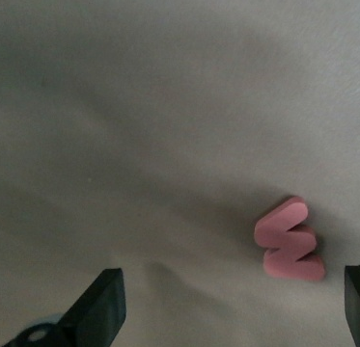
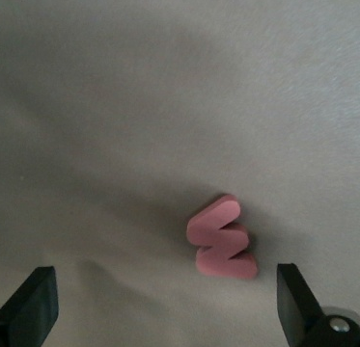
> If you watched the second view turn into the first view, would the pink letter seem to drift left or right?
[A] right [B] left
A
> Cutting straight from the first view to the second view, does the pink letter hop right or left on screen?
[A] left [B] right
A
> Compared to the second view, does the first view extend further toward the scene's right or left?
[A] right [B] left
B
